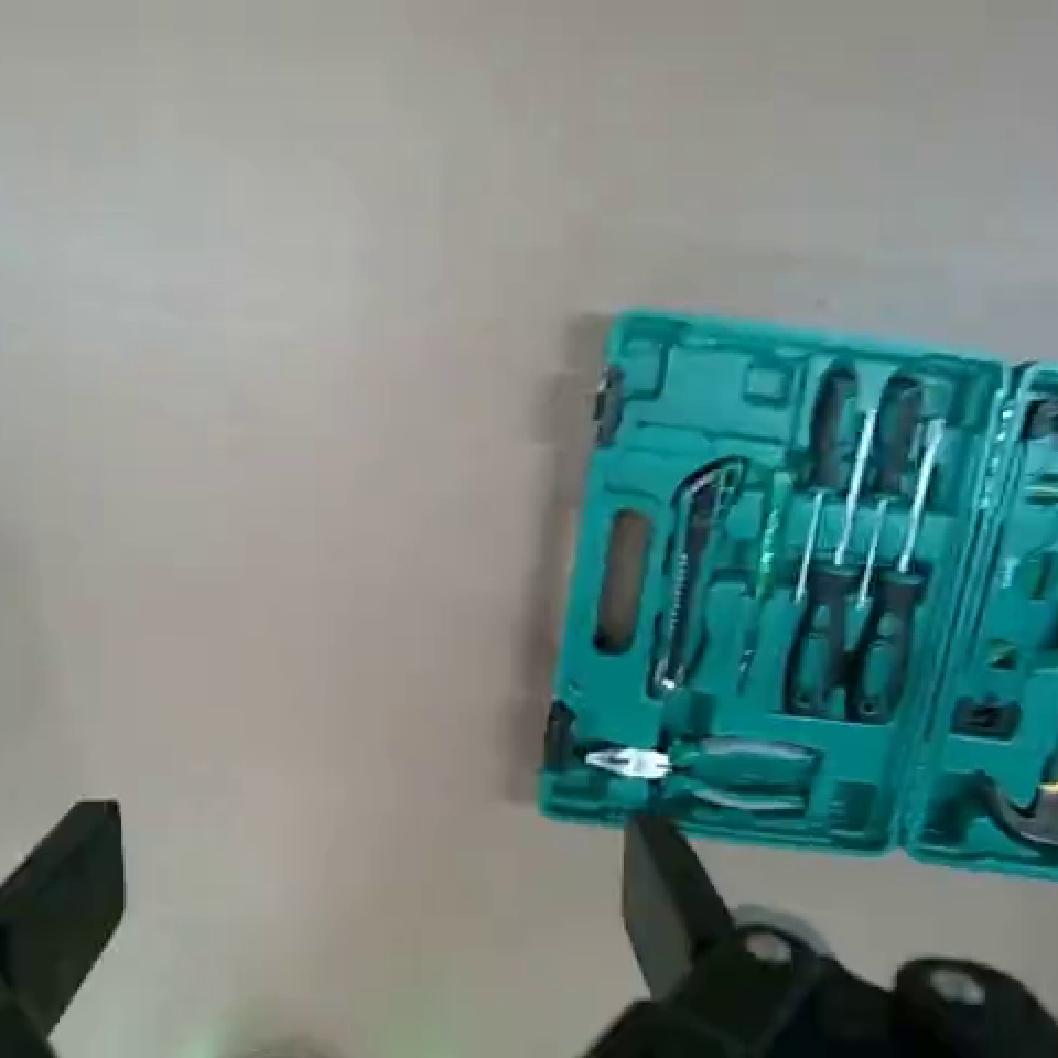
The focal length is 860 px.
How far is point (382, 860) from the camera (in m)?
0.65
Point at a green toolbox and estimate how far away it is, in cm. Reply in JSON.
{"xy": [845, 629], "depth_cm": 57.8}
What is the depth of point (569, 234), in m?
0.56
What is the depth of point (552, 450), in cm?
58.5
